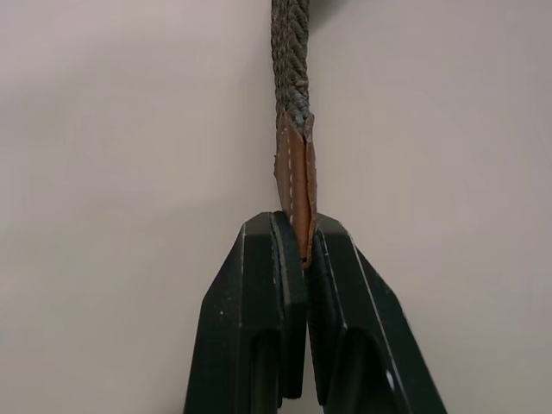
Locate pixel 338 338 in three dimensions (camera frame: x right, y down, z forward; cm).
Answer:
(1.1, 2.3, 5.9)

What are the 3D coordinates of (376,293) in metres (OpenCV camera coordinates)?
(0.019, 0.016, 0.063)

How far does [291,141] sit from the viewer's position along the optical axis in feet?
0.270

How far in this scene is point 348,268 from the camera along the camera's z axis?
0.217 ft

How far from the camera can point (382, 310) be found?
61mm

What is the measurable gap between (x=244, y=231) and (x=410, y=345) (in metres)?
0.038

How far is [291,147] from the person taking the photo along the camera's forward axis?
82 mm

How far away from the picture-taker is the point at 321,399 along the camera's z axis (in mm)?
69

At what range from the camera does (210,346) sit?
58 mm

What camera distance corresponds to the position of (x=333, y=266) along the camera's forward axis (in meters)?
0.066

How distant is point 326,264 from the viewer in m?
0.067

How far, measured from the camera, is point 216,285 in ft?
0.216

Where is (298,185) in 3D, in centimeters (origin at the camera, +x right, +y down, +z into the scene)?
(0.5, -0.5, 7.8)
